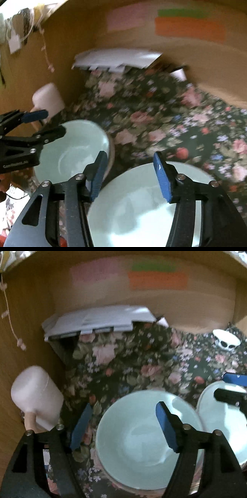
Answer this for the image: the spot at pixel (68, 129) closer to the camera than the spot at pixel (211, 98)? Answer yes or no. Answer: yes
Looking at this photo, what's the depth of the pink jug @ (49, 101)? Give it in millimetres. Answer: That's 259 mm.
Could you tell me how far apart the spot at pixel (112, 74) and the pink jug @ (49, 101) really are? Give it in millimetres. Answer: 182 mm or so.
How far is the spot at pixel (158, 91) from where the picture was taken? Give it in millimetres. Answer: I'd say 278 mm.
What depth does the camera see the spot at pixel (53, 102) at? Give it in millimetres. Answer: The depth is 270 mm.
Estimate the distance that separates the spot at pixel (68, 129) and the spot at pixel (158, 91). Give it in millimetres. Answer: They're about 228 mm apart.
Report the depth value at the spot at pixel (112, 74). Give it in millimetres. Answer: It's about 292 mm away.
